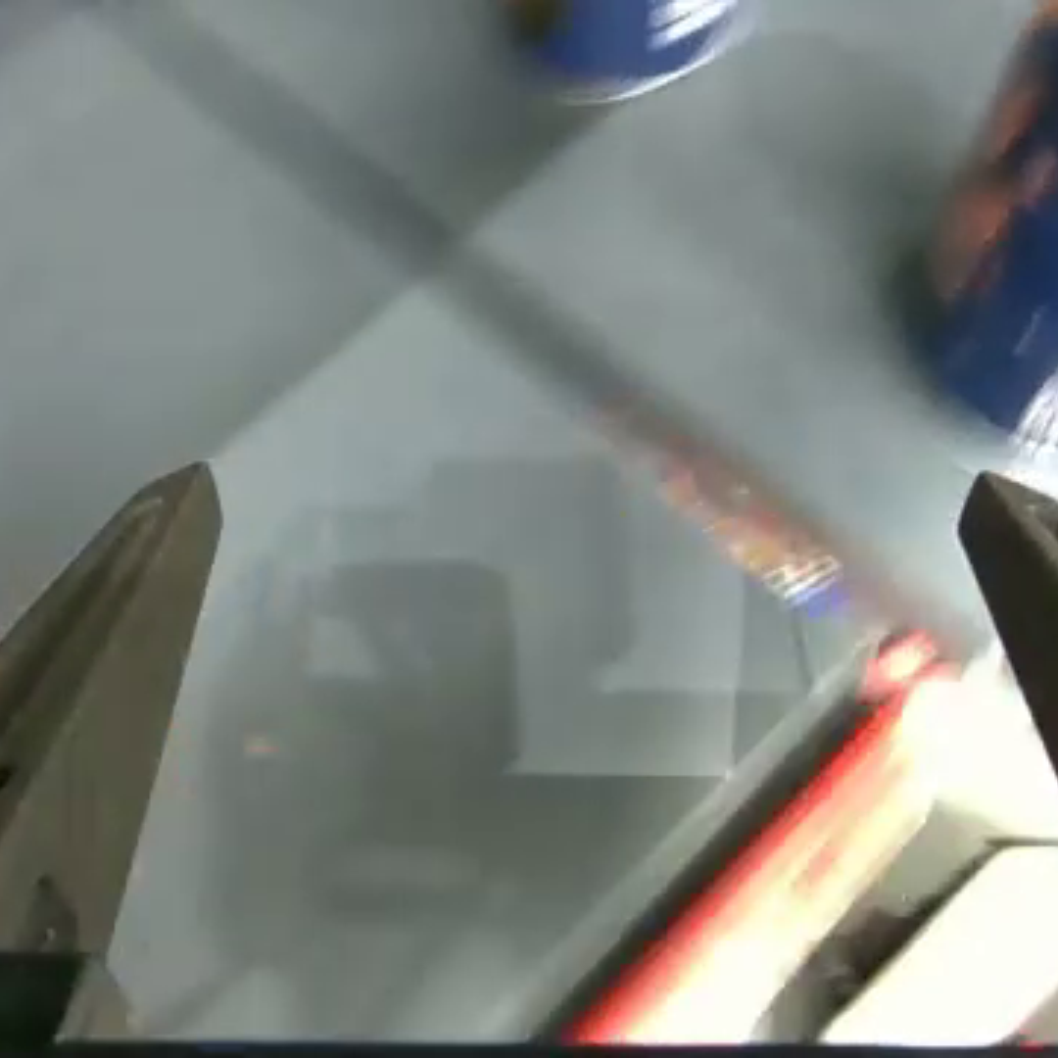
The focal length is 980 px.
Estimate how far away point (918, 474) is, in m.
0.203
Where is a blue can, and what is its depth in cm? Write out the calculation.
Position in the image: (615, 45)
Endpoints: (527, 51), (718, 51)
Span in pixels = 718 - 527 = 191 px
Real span ~ 5.1 cm
Distance = focal length * real span / span in pixels = 980 * 5.1 / 191 = 26.2 cm
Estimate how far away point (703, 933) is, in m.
0.177
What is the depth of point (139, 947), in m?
0.183
